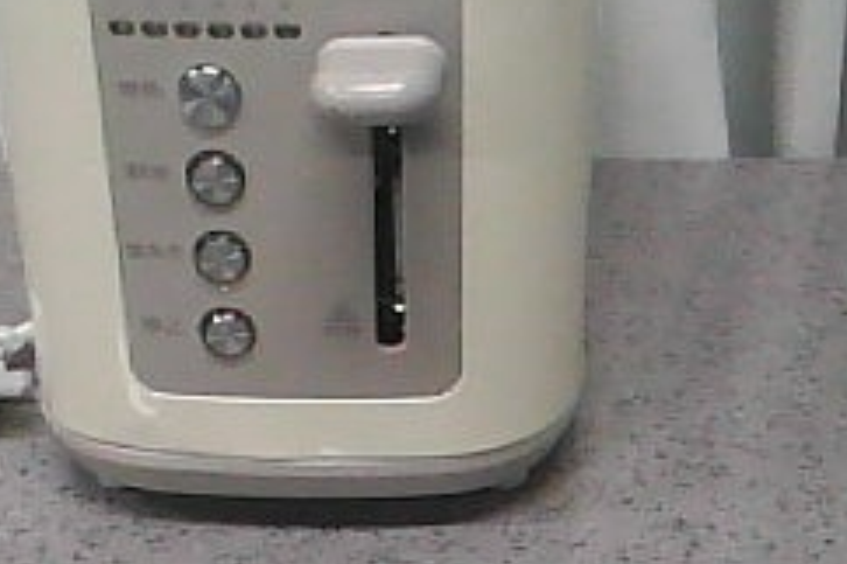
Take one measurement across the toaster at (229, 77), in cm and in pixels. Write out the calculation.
Real span ~ 13.8 cm
Endpoints: (0, 69), (587, 92)
Apparent span = sqrt((587 - 0)**2 + (92 - 69)**2) = 587 px
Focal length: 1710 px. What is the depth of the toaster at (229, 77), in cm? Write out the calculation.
Depth = focal length * real span / apparent span = 1710 * 13.8 / 587 = 40.2 cm
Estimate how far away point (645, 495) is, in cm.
47.2
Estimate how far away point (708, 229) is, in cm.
61.4
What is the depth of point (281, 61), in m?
0.385
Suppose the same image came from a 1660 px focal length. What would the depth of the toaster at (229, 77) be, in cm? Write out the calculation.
Depth = focal length * real span / apparent span = 1660 * 13.8 / 587 = 39.0 cm
